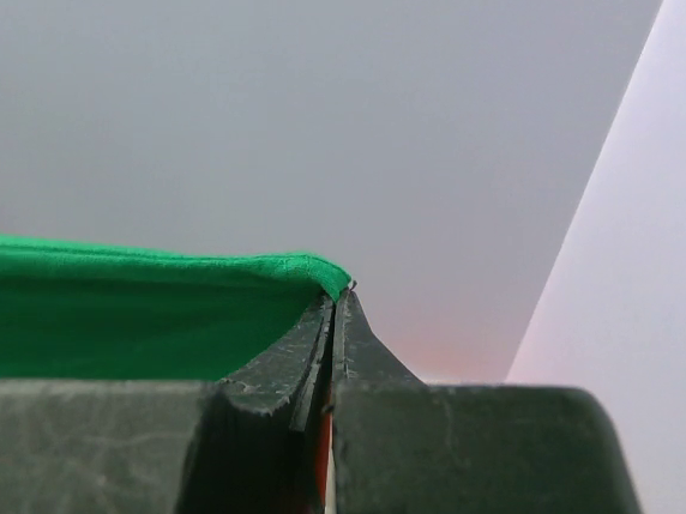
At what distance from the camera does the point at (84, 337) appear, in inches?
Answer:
The point at (84, 337) sits about 6.2 inches away.
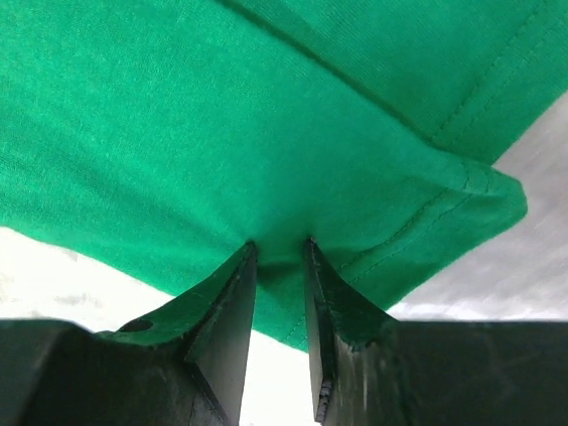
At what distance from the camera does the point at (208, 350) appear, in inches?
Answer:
The point at (208, 350) sits about 3.0 inches away.
